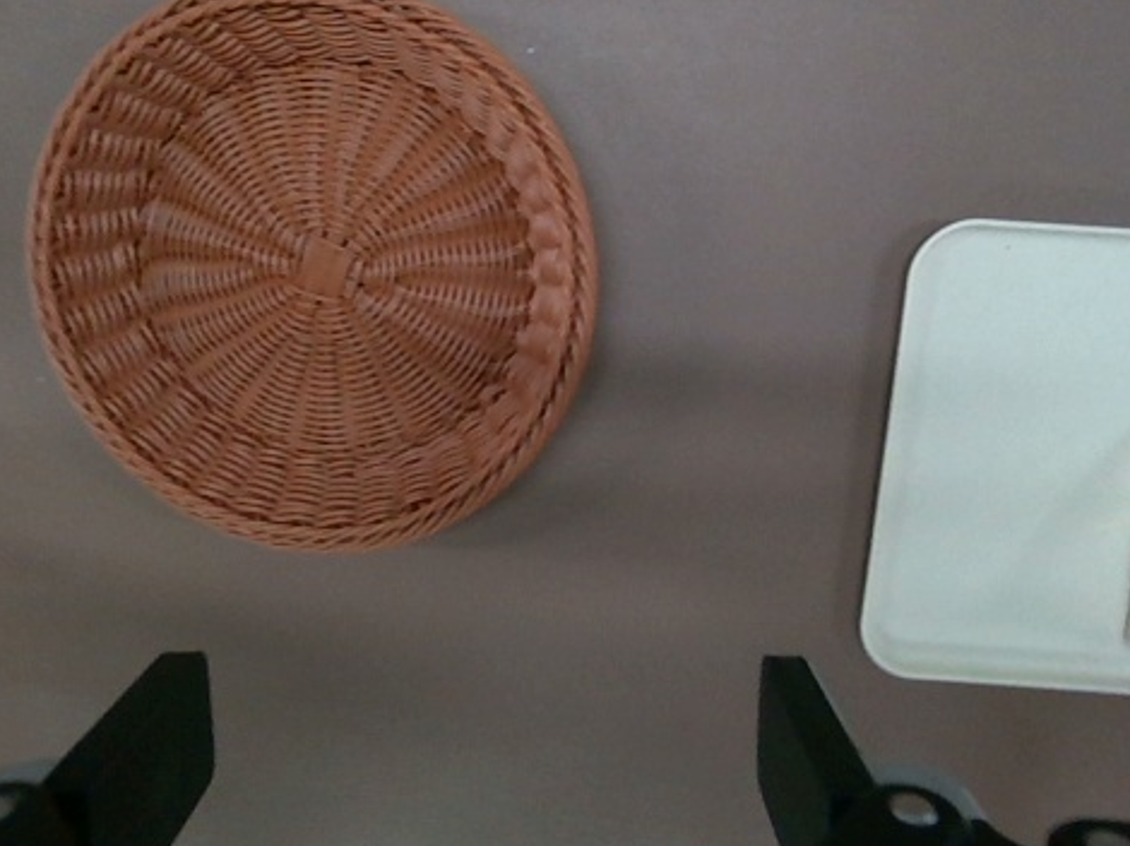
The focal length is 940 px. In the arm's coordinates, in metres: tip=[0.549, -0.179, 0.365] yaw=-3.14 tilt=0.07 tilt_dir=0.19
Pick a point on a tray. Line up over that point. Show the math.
Tray: pixel (1049, 342)
Where the gripper would land: (576, 361)
Error right in the picture ~ 0.255 m
Error up in the picture ~ 0.002 m
Picture right, in the arm's axes = (cos(yaw), sin(yaw)) = (cos(-3.14), sin(-3.14)) = (-1.000, -0.002)
Picture up, in the arm's axes = (-sin(yaw), cos(yaw)) = (0.002, -1.000)
Move = error right * picture right + error up * picture up = 0.255 * (-1.000, -0.002) + 0.002 * (0.002, -1.000) = (-0.255, -0.003) m
Target = tip + move = (0.549, -0.179) + (-0.255, -0.003) = (0.294, -0.182) m
Length of the move = sqrt((-0.255)**2 + (-0.003)**2) = 0.255 m
Lined up already (within 0.02 m)? 0.255 >= 0.02, so no
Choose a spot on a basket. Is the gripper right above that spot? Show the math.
Basket: pixel (318, 275)
Where the gripper would land: (576, 361)
Error right in the picture ~ -0.143 m
Error up in the picture ~ 0.040 m
Picture right, in the arm's axes = (cos(yaw), sin(yaw)) = (cos(-3.14), sin(-3.14)) = (-1.000, -0.002)
Picture up, in the arm's axes = (-sin(yaw), cos(yaw)) = (0.002, -1.000)
Move = error right * picture right + error up * picture up = -0.143 * (-1.000, -0.002) + 0.040 * (0.002, -1.000) = (0.143, -0.040) m
Target = tip + move = (0.549, -0.179) + (0.143, -0.040) = (0.692, -0.219) m
Length of the move = sqrt(0.143**2 + (-0.040)**2) = 0.148 m
Lined up (within 0.02 m)? 0.148 >= 0.02, so no
